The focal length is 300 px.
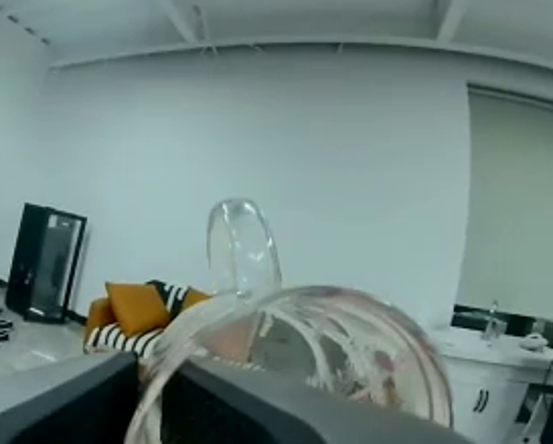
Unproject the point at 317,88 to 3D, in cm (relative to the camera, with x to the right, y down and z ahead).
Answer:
(33.3, -95.5, 220.8)

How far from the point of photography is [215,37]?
2217 mm

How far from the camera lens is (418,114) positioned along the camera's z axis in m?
2.11

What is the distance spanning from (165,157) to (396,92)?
5.877 ft

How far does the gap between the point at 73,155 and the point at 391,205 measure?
2734 millimetres

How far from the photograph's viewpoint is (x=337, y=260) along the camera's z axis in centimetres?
210.0

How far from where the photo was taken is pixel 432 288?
201.1 centimetres

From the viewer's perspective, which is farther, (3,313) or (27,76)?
(27,76)

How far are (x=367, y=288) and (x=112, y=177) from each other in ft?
7.13

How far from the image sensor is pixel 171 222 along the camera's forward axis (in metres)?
2.27

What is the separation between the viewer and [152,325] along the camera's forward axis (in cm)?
181.7

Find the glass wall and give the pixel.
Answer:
(331,341)

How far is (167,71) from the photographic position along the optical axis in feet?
7.82

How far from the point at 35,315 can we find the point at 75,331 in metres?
0.39

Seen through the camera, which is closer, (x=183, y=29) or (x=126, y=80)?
(x=183, y=29)

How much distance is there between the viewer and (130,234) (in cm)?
229.9

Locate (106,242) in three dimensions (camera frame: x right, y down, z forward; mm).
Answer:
(-1422, 194, 2319)
